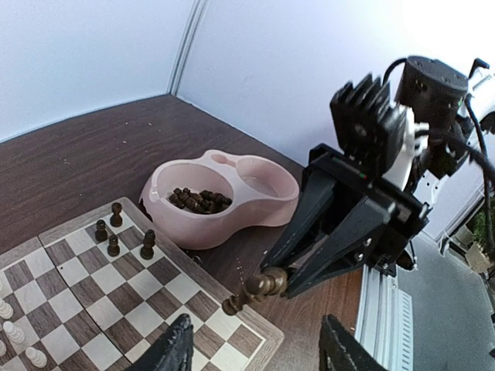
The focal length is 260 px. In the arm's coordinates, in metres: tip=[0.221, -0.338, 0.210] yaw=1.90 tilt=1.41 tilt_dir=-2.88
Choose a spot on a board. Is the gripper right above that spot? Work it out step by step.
Board: at (91, 308)
Where the gripper would land: below the picture
Error right in the picture: about -0.115 m
Error up in the picture: about 0.060 m
Picture right, in the arm's axes = (cos(yaw), sin(yaw)) = (cos(1.90), sin(1.90)) = (-0.323, 0.946)
Picture up, in the arm's axes = (-sin(yaw), cos(yaw)) = (-0.946, -0.323)
Move = error right * picture right + error up * picture up = -0.115 * (-0.323, 0.946) + 0.060 * (-0.946, -0.323) = (-0.020, -0.128) m
Target = tip + move = (0.221, -0.338) + (-0.020, -0.128) = (0.201, -0.466) m
Length of the move = sqrt((-0.020)^2 + (-0.128)^2) = 0.130 m
Lined up (within 0.02 m)? 0.130 >= 0.02, so no
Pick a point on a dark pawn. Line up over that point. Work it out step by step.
Dark pawn: at (114, 249)
Where the gripper would land: below the picture
Error right in the picture: about -0.117 m
Error up in the picture: about 0.135 m
Picture right, in the arm's axes = (cos(yaw), sin(yaw)) = (cos(1.90), sin(1.90)) = (-0.323, 0.946)
Picture up, in the arm's axes = (-sin(yaw), cos(yaw)) = (-0.946, -0.323)
Move = error right * picture right + error up * picture up = -0.117 * (-0.323, 0.946) + 0.135 * (-0.946, -0.323) = (-0.090, -0.154) m
Target = tip + move = (0.221, -0.338) + (-0.090, -0.154) = (0.131, -0.492) m
Length of the move = sqrt((-0.090)^2 + (-0.154)^2) = 0.178 m
Lined up to begin with (within 0.02 m)? 0.178 >= 0.02, so no
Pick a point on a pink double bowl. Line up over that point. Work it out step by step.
Pink double bowl: at (260, 201)
Where the gripper would land: below the picture
Error right in the picture: about 0.058 m
Error up in the picture: about 0.293 m
Picture right, in the arm's axes = (cos(yaw), sin(yaw)) = (cos(1.90), sin(1.90)) = (-0.323, 0.946)
Picture up, in the arm's axes = (-sin(yaw), cos(yaw)) = (-0.946, -0.323)
Move = error right * picture right + error up * picture up = 0.058 * (-0.323, 0.946) + 0.293 * (-0.946, -0.323) = (-0.296, -0.040) m
Target = tip + move = (0.221, -0.338) + (-0.296, -0.040) = (-0.075, -0.378) m
Length of the move = sqrt((-0.296)^2 + (-0.040)^2) = 0.299 m
Lined up to begin with (within 0.02 m)? 0.299 >= 0.02, so no
